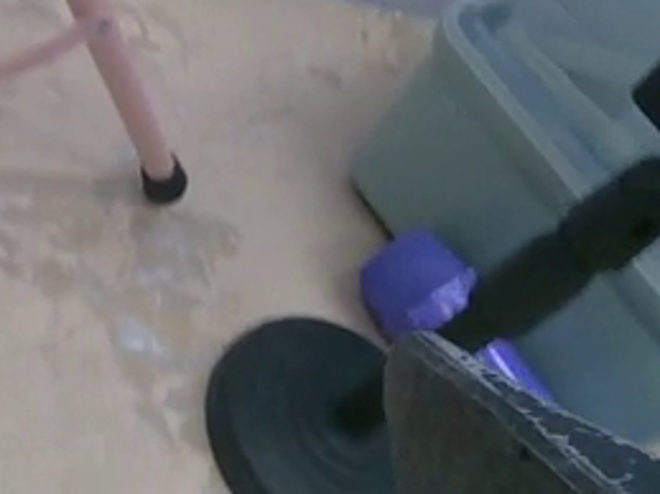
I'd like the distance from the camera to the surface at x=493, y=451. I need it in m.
About 0.113 m.
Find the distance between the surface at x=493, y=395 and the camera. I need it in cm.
About 11.8 cm.
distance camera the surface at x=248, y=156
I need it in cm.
About 55.3 cm.
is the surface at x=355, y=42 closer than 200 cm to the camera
Yes.
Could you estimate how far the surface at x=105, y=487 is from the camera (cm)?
About 40.2 cm.
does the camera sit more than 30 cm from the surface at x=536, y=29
Yes.
